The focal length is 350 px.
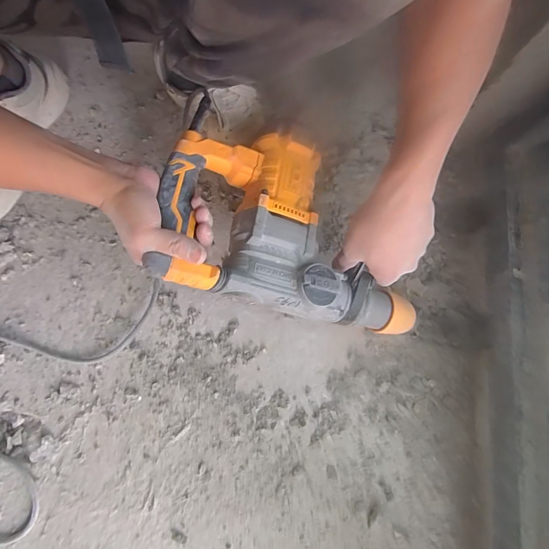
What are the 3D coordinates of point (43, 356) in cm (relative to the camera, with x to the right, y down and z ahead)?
(-31.7, 11.0, 46.2)

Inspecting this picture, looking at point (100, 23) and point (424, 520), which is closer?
point (100, 23)

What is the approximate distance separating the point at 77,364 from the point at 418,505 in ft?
1.587

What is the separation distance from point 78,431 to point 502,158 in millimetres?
692

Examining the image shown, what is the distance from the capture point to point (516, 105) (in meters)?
0.483

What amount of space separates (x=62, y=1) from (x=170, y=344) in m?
0.415

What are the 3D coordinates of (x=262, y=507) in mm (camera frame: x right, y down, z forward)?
(-18, 293, 465)

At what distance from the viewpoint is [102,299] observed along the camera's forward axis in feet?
1.589

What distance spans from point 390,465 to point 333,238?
0.316 m

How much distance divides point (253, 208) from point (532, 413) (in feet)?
1.288

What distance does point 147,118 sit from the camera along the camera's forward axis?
1.771 feet

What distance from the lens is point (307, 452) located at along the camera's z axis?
482 millimetres

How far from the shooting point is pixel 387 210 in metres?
0.350

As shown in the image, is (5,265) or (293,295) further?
(5,265)

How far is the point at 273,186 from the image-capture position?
0.405 m

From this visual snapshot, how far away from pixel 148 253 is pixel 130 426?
25.3 cm

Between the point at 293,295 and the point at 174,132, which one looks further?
the point at 174,132

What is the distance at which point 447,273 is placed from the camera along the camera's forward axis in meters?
0.541

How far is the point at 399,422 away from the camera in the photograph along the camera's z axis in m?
0.505

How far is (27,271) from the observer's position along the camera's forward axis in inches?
18.79

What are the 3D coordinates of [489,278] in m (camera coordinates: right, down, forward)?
(0.293, 0.003, 0.510)
